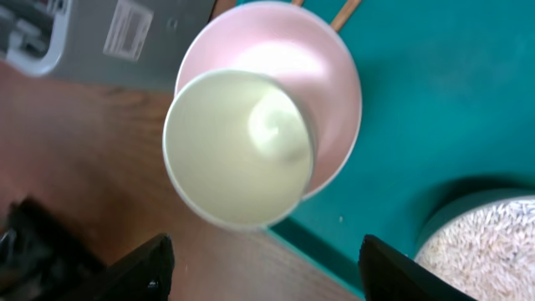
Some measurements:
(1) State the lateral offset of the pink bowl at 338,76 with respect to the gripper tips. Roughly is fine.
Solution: Right: 4 centimetres
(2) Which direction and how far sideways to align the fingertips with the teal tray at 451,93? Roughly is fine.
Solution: Right: 11 centimetres
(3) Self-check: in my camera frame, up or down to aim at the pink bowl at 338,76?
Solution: Up
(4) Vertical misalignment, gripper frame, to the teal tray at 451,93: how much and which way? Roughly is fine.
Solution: Up: 3 centimetres
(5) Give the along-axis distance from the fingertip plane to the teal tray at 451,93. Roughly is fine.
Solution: 9 centimetres
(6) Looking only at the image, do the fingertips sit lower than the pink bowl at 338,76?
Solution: Yes
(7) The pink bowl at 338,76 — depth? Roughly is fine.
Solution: 14 centimetres
